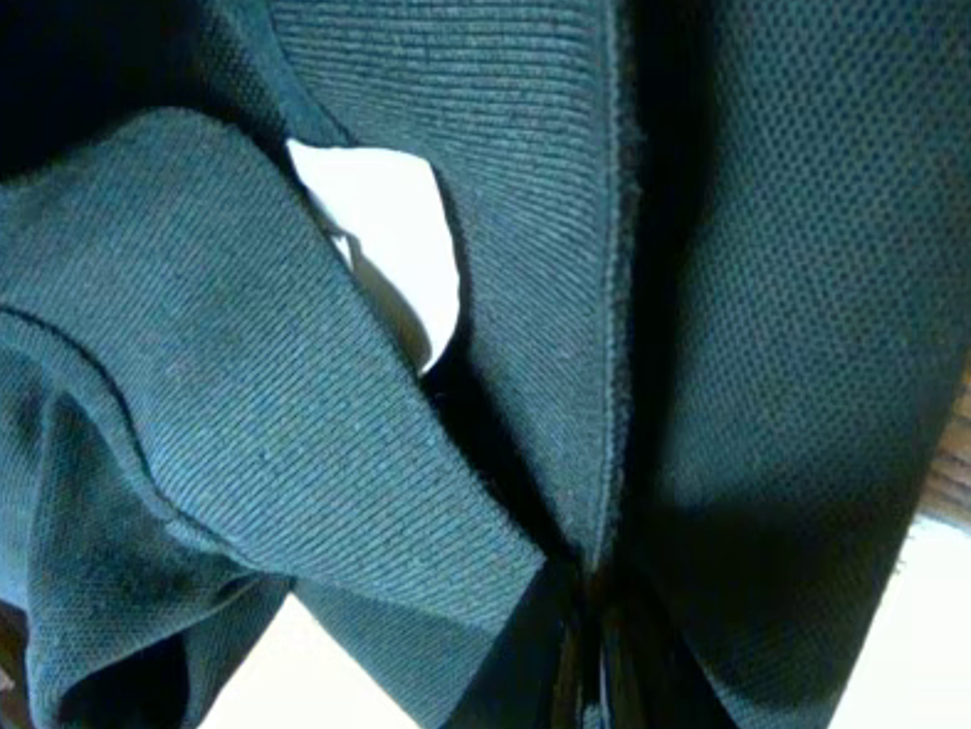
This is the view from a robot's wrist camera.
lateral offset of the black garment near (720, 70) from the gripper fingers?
right by 12 mm
